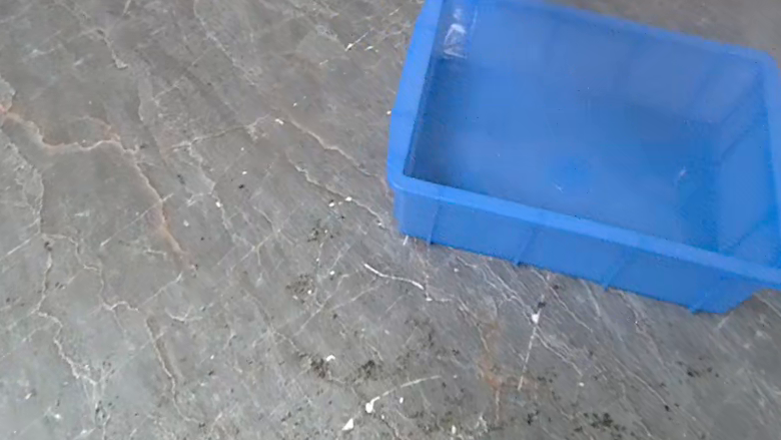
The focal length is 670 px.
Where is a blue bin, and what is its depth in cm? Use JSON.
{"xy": [591, 142], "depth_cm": 40.0}
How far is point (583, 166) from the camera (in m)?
0.391
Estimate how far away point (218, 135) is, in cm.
38.6
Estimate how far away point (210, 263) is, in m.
0.345
